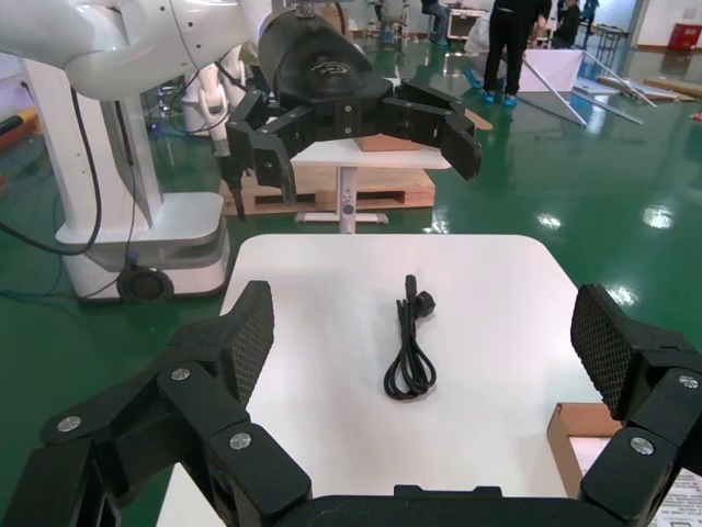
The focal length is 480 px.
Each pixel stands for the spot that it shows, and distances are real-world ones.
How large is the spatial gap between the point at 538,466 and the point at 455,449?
9.0cm

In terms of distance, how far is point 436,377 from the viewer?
2.004 feet

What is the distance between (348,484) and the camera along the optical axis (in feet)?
1.655

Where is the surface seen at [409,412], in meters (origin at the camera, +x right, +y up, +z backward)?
(0.072, -0.180, -0.573)

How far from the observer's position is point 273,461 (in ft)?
0.259

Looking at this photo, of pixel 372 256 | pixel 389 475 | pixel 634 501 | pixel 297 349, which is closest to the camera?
pixel 634 501

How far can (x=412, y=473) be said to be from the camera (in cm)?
50.7

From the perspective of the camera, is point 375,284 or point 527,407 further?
point 375,284

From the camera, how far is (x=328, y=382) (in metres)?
0.626

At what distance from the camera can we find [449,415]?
0.563 m

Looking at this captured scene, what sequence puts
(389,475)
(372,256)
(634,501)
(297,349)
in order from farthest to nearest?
(372,256) → (297,349) → (389,475) → (634,501)

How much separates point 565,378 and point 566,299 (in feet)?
0.566

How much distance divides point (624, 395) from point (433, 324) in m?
0.594

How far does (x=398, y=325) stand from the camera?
703 mm

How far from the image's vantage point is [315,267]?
2.793 feet

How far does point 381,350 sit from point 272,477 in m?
0.600

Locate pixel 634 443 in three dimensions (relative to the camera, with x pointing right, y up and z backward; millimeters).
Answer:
(49, -31, -78)

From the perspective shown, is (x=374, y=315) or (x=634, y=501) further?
(x=374, y=315)

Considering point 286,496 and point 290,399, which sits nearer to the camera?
point 286,496

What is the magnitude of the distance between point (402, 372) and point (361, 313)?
15.0 cm

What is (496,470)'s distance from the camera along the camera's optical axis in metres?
0.497

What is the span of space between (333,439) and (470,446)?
155 mm

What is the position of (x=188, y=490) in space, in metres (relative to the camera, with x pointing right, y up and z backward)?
(-0.168, -0.236, -0.511)
